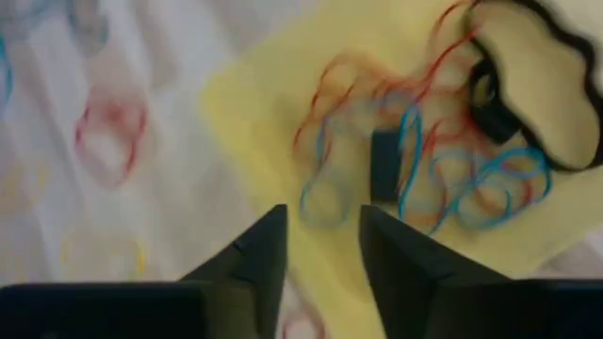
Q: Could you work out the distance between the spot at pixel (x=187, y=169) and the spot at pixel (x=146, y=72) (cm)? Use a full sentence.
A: The vector from the spot at pixel (x=187, y=169) to the spot at pixel (x=146, y=72) has a length of 10 cm.
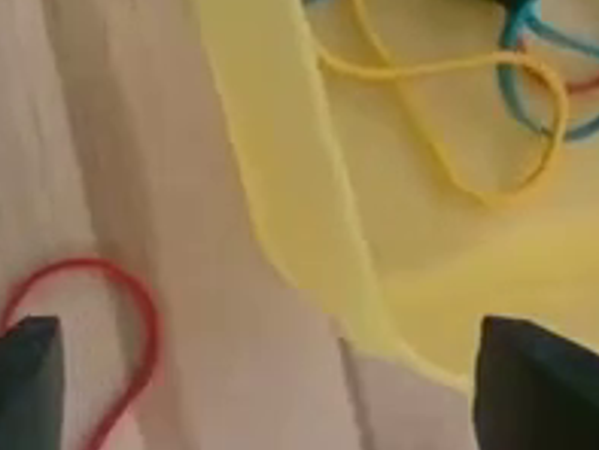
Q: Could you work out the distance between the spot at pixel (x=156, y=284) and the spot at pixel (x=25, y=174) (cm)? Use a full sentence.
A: The vector from the spot at pixel (x=156, y=284) to the spot at pixel (x=25, y=174) has a length of 3 cm.
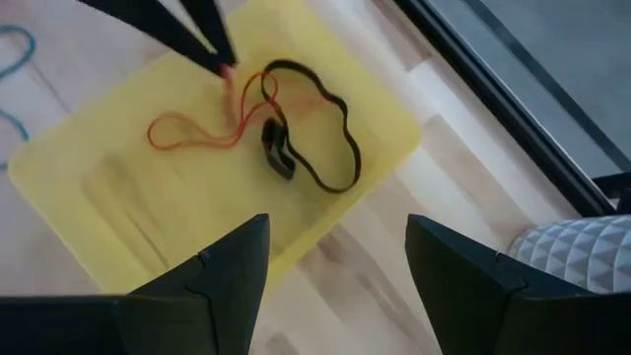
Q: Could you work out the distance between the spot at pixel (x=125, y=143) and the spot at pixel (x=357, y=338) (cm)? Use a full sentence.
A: The vector from the spot at pixel (x=125, y=143) to the spot at pixel (x=357, y=338) has a length of 27 cm.
